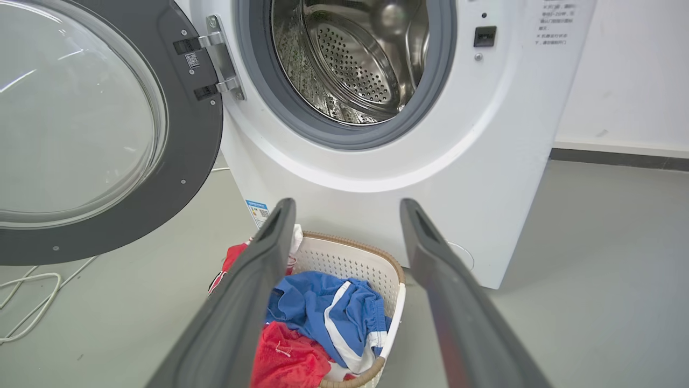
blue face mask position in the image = no blue face mask visible
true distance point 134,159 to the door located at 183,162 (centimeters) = 7.2
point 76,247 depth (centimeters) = 40.9
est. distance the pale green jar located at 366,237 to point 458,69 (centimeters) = not in this picture
